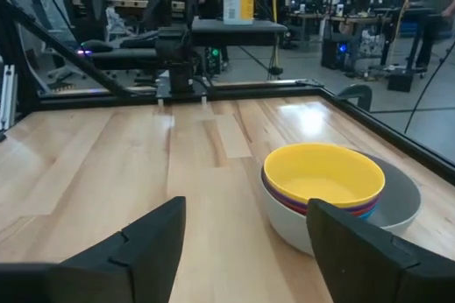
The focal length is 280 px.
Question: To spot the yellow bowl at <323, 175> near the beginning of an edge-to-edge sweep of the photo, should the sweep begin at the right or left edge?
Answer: right

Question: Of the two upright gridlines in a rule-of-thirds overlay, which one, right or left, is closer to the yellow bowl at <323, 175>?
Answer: right

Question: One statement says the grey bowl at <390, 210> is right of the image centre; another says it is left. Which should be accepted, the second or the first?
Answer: the first

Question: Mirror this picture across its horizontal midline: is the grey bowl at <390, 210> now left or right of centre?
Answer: right

